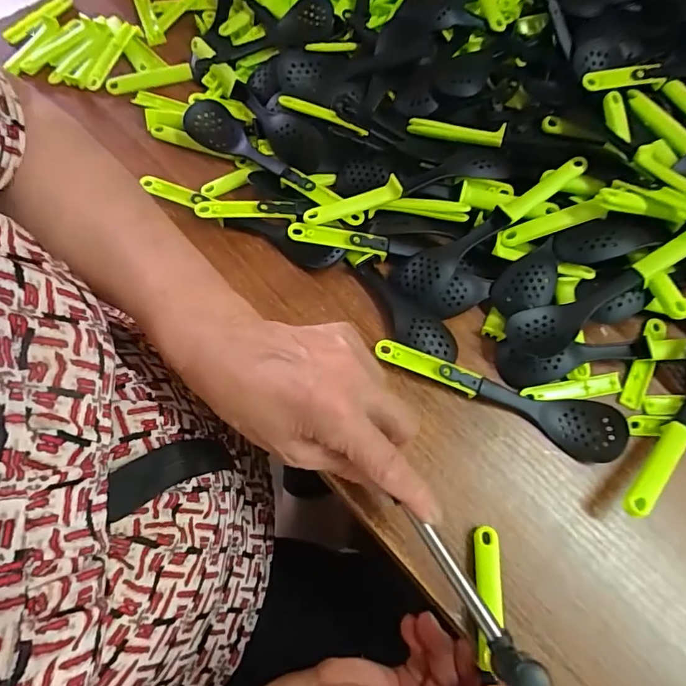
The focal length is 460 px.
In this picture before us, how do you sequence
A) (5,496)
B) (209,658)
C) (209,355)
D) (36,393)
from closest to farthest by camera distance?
(5,496) < (36,393) < (209,355) < (209,658)

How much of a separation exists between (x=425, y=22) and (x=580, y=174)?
0.196 m

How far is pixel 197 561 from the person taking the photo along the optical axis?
287 millimetres

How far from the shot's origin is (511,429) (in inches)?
12.76

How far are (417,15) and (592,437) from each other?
38.0 centimetres

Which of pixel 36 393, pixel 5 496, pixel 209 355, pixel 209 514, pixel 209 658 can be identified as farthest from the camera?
pixel 209 658

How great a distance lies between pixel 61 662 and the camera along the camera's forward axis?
185 mm

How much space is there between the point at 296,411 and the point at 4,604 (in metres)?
0.132

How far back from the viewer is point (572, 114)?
0.377m

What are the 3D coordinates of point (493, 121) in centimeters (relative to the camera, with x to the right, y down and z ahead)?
(12.5, -18.4, 38.6)

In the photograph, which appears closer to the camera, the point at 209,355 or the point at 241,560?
the point at 209,355

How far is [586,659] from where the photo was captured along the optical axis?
276 millimetres

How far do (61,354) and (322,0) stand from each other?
1.262 ft

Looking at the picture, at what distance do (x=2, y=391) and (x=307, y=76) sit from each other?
35.5cm

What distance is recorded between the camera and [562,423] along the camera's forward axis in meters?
0.325

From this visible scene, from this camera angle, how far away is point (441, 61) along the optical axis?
40.1 cm

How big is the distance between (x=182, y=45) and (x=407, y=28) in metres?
0.235

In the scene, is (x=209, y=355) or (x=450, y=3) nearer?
(x=209, y=355)

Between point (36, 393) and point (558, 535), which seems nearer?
point (36, 393)

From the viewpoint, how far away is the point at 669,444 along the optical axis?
12.06 inches

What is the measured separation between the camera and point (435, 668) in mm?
277

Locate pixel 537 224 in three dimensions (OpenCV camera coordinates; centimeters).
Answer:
(14.7, -9.0, 35.1)

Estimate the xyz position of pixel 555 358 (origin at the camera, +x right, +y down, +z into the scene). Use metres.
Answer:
(0.149, 0.011, 0.326)
